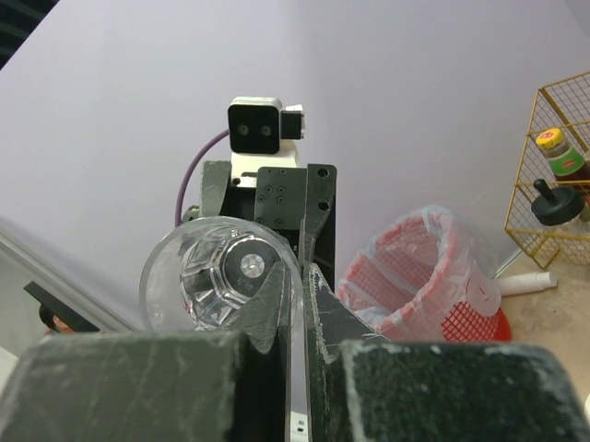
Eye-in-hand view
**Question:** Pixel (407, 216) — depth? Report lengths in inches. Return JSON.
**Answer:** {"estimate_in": 26.4}

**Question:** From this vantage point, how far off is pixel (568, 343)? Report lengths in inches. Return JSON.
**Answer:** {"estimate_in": 20.6}

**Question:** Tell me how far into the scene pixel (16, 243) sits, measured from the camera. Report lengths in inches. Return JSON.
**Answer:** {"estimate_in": 27.4}

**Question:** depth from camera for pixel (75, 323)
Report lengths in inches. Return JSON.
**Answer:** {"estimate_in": 30.5}

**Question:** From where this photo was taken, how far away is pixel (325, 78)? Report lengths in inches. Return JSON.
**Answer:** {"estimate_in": 26.0}

